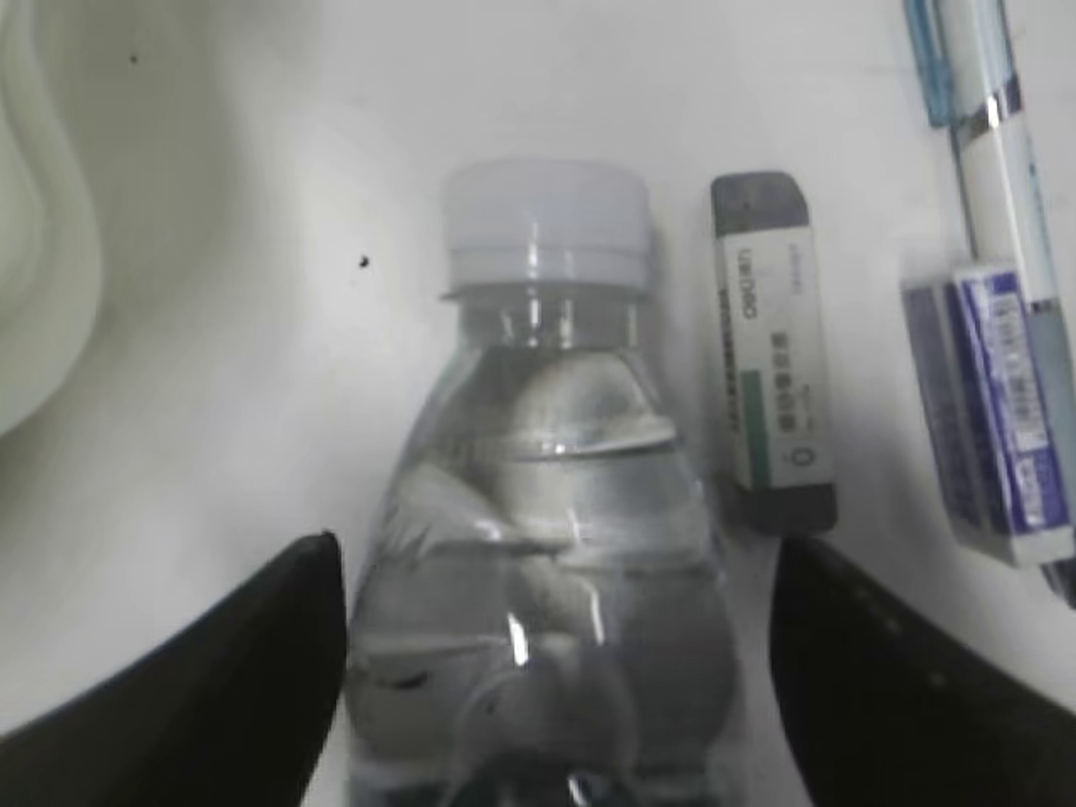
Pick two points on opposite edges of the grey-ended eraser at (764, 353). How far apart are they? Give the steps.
True size ~ 1.9 cm
Endpoints: (718, 357), (825, 350)
Size in the image = sqrt((825 - 718)**2 + (357 - 350)**2) = 107 px
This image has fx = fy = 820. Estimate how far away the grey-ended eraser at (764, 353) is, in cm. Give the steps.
Depth = focal length * true size / size in the image = 820 * 1.9 / 107 = 14.6 cm
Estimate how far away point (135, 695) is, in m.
0.08
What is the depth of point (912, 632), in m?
0.09
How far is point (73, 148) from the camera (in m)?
0.15
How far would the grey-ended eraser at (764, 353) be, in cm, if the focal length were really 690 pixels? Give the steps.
Depth = focal length * true size / size in the image = 690 * 1.9 / 107 = 12.3 cm
